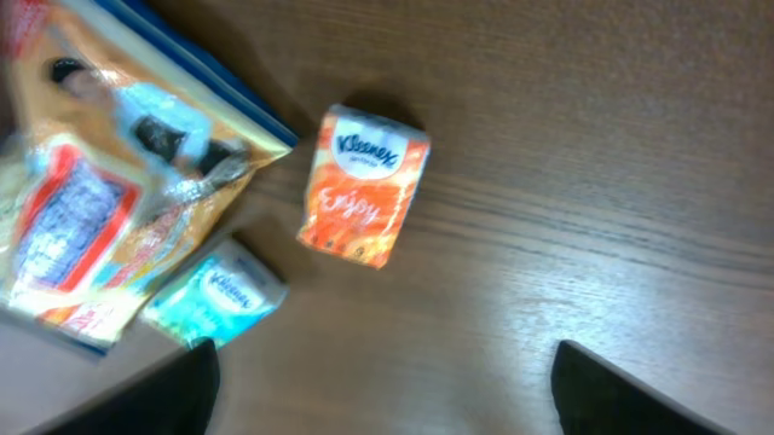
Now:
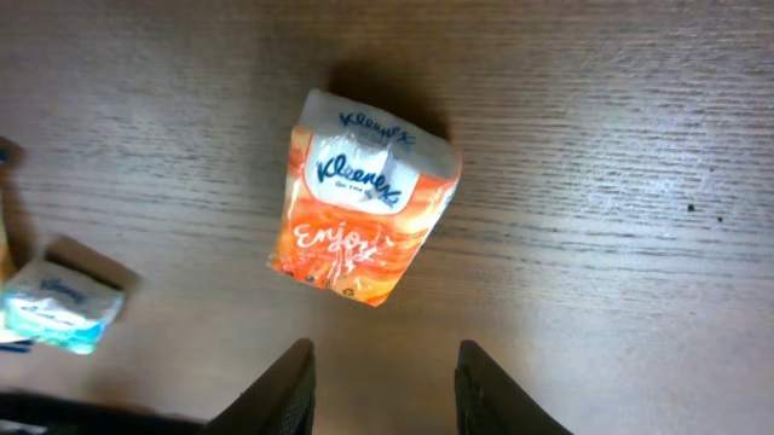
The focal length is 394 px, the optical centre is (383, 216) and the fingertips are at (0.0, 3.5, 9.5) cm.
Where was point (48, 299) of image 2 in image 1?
[242, 272]
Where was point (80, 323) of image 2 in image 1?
[257, 305]
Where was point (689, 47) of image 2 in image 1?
out of view
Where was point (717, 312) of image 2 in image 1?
out of view
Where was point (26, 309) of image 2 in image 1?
[216, 282]
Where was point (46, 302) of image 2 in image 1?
[240, 275]
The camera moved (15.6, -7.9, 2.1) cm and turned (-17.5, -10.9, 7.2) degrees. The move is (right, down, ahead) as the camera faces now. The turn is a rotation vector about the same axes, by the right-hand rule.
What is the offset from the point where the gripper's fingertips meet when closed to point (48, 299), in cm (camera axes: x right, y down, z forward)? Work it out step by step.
Same point in image 1: (242, 272)
Lens distortion: small
With the camera's turn undone = (242, 272) rotated by (17.5, 10.9, -7.2) degrees = (323, 163)
Shift in x = 323 - 48 = 275 px
Pixels from centre = 323 - 383 = -60 px
Depth = (focal length * move right - pixels from centre * move ahead) / shift = (394 * 15.6 - (-60) * 2.1) / 275 = (6146.4 - (-126)) / 275 = 6272.4 / 275 = 22.8 cm
Right of the camera ~ -19.6 cm
Down from the camera ~ 4.9 cm
Offset = (right, down, depth) - fingertips = (-19.6, 4.9, 22.8) - (0.0, 3.5, 9.5) = (-19.6, 1.4, 13.3) cm
Would the fingertips close on that exact spot? no
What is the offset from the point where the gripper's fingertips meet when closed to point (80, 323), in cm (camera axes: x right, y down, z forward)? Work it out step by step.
Same point in image 1: (257, 305)
Lens distortion: small
With the camera's turn undone = (257, 305) rotated by (17.5, 10.9, -7.2) degrees = (342, 192)
Shift in x = 342 - 80 = 262 px
Pixels from centre = 342 - 383 = -41 px
Depth = (focal length * move right - pixels from centre * move ahead) / shift = (394 * 15.6 - (-41) * 2.1) / 262 = (6146.4 - (-86.1)) / 262 = 6232.5 / 262 = 23.8 cm
Right of the camera ~ -18.6 cm
Down from the camera ~ 6.6 cm
Offset = (right, down, depth) - fingertips = (-18.6, 6.6, 23.8) - (0.0, 3.5, 9.5) = (-18.6, 3.1, 14.3) cm
Would the fingertips close on that exact spot? no
